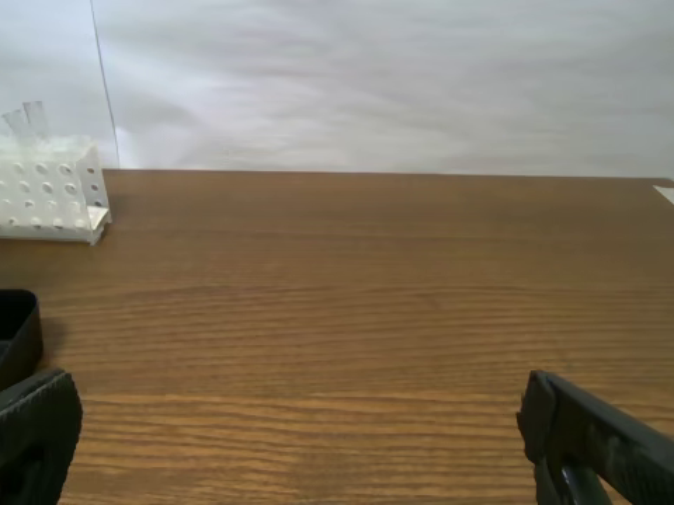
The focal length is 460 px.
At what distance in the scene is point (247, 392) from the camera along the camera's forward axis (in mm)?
311

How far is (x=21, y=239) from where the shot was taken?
0.44 metres

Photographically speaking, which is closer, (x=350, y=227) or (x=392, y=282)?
(x=392, y=282)

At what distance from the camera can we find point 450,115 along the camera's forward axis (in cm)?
61.7

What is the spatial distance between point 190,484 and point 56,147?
342 mm

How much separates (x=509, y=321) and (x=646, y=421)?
0.11 m

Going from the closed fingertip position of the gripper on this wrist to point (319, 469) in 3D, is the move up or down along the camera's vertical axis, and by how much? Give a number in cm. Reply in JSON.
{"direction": "down", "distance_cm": 9.6}

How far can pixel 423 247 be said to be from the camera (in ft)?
1.61

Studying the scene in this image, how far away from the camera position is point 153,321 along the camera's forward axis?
36.0 centimetres

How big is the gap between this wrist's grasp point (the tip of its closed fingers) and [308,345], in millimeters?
260

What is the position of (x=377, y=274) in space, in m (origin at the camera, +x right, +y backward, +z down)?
(0.037, -0.445, 0.021)

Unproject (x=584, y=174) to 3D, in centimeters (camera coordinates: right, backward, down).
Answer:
(35.3, -68.9, -11.2)

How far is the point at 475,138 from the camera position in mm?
639

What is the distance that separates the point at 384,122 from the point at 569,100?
24.2 cm

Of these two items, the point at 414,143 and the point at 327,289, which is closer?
the point at 327,289

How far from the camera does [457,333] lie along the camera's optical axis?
38.3cm

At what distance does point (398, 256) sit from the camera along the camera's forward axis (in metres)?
0.47

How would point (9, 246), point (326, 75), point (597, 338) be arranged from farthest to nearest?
point (326, 75) > point (9, 246) > point (597, 338)

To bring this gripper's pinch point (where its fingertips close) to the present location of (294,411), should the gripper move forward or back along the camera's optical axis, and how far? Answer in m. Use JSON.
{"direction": "forward", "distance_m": 0.203}

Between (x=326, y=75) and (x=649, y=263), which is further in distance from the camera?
(x=326, y=75)

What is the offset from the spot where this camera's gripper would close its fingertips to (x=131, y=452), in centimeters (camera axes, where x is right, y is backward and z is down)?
(-11.5, -16.5, 8.9)

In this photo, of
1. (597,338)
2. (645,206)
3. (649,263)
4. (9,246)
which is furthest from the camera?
(645,206)

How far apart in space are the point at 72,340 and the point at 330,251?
24.8cm

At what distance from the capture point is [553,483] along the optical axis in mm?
91

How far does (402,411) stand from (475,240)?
259 millimetres

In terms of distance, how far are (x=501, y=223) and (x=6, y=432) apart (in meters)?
0.54

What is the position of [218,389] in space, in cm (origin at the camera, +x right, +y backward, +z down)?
(-8.2, -31.1, 9.5)
